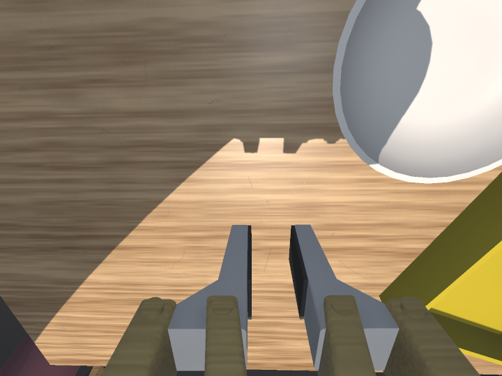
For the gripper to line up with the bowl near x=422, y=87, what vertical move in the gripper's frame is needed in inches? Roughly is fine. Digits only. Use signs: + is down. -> -2
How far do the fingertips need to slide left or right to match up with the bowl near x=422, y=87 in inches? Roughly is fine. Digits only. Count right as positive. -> +3
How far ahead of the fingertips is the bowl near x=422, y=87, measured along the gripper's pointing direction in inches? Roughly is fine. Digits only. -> 2
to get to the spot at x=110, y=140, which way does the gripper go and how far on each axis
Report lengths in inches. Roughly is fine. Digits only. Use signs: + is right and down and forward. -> (-3, -1, +3)
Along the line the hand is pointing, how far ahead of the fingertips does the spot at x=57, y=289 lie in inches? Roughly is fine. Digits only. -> 3
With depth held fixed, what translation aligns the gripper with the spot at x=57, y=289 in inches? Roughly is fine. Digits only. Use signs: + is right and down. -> (-6, +4)
